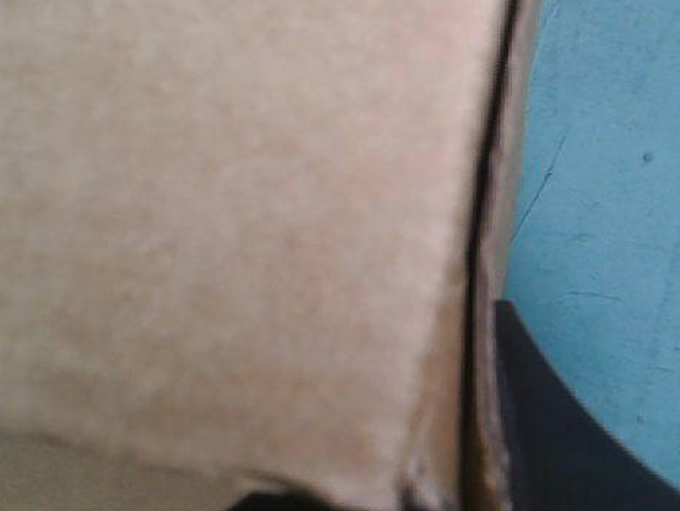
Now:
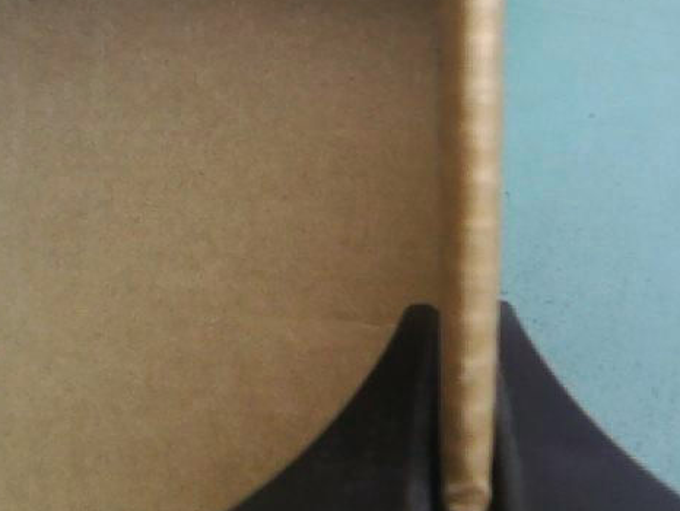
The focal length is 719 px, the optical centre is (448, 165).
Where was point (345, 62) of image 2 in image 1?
out of view
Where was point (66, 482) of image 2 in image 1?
out of view
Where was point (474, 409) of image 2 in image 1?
moved
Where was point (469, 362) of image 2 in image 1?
moved
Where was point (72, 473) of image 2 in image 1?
out of view
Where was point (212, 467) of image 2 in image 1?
out of view
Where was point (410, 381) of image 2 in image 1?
on the gripper
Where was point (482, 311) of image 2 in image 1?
moved
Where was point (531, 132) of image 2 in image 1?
out of view
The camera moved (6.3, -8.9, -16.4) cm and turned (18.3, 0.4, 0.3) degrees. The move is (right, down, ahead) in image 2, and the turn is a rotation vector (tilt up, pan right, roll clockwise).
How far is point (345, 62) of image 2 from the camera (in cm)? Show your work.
In image 1: out of view, so can't triangulate
Depth ≈ 17.6 cm
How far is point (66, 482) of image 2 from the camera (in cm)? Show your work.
In image 1: out of view, so can't triangulate
Depth ≈ 18.4 cm
